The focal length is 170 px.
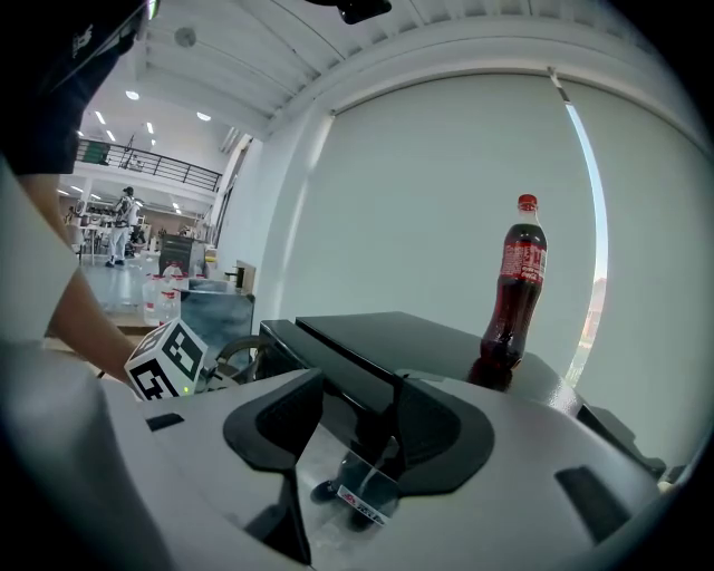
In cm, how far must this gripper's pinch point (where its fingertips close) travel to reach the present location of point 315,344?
3.8

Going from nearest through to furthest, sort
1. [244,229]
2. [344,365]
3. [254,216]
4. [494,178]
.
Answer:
[344,365], [494,178], [254,216], [244,229]

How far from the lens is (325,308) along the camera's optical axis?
38.17 inches

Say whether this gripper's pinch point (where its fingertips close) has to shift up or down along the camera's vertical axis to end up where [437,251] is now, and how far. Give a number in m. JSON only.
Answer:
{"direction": "up", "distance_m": 0.199}

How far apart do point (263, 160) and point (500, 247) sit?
2243mm

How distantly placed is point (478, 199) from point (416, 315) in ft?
1.713

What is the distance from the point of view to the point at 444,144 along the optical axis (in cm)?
59.2

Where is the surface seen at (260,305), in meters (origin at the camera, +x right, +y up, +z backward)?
(-0.736, -0.123, -1.162)

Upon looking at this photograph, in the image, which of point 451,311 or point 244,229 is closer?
point 451,311

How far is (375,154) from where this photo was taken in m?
0.821

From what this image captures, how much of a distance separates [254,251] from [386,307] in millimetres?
1138

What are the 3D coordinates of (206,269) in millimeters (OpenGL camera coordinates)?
(-2050, 263, -1827)

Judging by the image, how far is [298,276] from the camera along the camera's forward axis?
1147 mm

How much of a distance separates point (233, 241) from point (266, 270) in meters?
1.097

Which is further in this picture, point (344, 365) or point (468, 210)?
point (468, 210)

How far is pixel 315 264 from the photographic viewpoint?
1045 millimetres

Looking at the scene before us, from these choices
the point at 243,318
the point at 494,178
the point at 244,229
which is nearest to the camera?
the point at 494,178

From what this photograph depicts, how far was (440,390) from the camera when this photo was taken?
65 millimetres

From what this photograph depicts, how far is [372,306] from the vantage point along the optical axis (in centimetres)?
78.5

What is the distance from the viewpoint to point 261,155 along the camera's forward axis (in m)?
1.575

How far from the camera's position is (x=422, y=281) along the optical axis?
2.144 feet

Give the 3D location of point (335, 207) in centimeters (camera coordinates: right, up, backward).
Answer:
(-14.4, 49.7, -97.6)

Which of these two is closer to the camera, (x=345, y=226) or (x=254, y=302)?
(x=345, y=226)

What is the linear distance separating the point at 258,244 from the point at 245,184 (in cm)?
136.9

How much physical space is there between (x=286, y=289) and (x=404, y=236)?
3.106 ft

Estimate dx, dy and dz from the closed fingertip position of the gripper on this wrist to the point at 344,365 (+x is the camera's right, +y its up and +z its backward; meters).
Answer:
(-0.003, -0.002, -0.009)

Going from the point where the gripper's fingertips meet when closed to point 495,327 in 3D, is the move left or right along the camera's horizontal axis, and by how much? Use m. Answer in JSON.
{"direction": "right", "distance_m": 0.180}
